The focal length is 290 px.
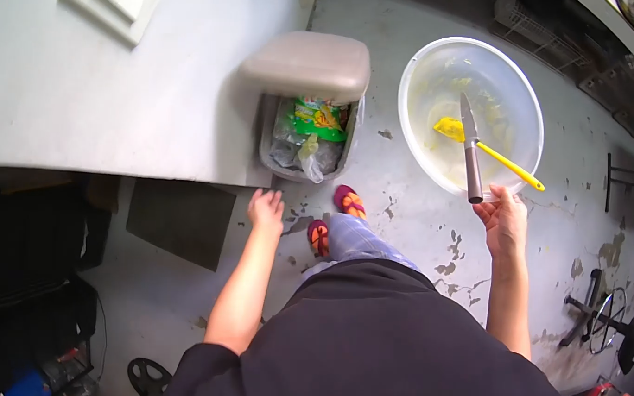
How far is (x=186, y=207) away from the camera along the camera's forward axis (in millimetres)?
1376

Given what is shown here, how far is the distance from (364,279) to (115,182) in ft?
5.644

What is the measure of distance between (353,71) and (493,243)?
1.222ft

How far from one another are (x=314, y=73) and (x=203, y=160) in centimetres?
25.0

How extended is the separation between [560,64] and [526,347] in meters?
2.050

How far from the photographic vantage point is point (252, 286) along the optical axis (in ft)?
1.408

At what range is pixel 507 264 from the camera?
1.019ft

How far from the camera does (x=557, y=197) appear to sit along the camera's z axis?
4.460 ft

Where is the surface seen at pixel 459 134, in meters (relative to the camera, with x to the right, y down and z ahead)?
(0.234, -0.107, 0.421)

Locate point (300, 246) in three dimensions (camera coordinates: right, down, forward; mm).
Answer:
(-81, 230, 1353)

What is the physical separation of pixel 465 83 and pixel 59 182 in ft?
6.220

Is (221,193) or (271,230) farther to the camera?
(221,193)

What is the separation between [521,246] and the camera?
0.303 metres

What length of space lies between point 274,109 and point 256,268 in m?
0.483

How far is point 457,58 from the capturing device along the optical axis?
15.18 inches

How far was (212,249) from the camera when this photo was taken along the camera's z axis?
1417 mm

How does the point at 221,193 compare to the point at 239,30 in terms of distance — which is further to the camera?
the point at 221,193

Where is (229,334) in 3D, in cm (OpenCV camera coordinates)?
(-12.7, 19.8, 36.7)

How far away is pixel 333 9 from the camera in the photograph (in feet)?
4.353

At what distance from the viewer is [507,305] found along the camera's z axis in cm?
30.2
